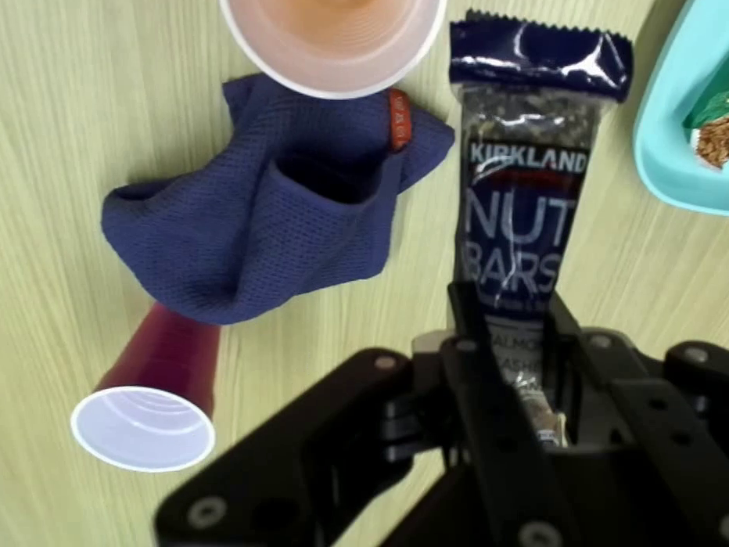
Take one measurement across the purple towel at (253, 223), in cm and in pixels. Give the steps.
Actual size ~ 20.5 cm
Endpoints: (167, 306), (388, 96)
Size in the image = sqrt((388 - 167)**2 + (306 - 96)**2) = 305 px
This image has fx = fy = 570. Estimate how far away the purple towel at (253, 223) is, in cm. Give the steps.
Distance = focal length * actual size / size in the image = 570 * 20.5 / 305 = 38.3 cm
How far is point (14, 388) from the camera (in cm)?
52.9
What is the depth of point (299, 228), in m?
0.34
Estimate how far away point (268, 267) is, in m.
0.35
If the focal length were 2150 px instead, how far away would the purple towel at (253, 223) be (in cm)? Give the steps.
Distance = focal length * actual size / size in the image = 2150 * 20.5 / 305 = 144.5 cm
